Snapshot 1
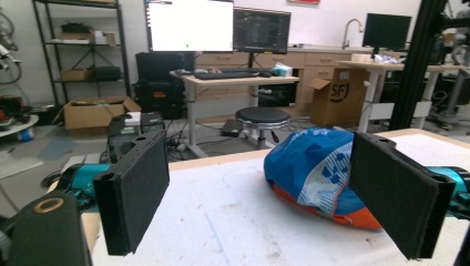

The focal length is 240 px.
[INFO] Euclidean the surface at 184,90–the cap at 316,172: 2.51 meters
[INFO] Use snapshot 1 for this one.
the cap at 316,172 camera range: 0.32 meters
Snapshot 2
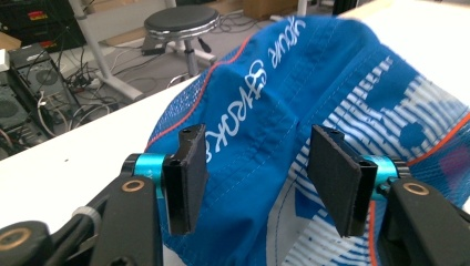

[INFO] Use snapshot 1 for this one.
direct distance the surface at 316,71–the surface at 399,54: 1.20 meters
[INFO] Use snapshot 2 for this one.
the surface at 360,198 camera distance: 0.07 meters
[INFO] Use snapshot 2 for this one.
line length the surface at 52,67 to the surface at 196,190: 1.41 meters
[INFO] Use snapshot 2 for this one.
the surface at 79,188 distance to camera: 0.17 meters
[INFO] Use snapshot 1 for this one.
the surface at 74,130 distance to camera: 2.26 meters
